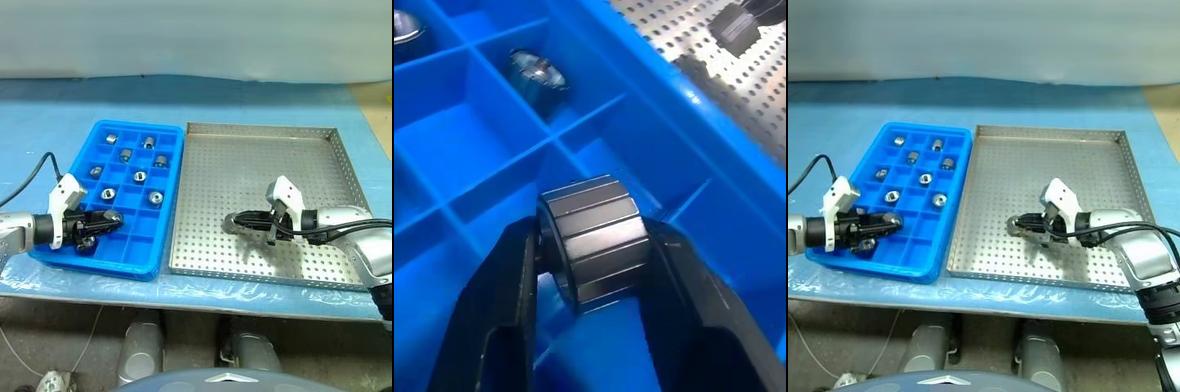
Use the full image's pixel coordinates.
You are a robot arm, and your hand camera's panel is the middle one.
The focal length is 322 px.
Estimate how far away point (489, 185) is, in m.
0.120
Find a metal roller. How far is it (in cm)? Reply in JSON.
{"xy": [595, 241], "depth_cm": 7.5}
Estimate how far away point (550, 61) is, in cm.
17.1
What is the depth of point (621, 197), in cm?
8.2
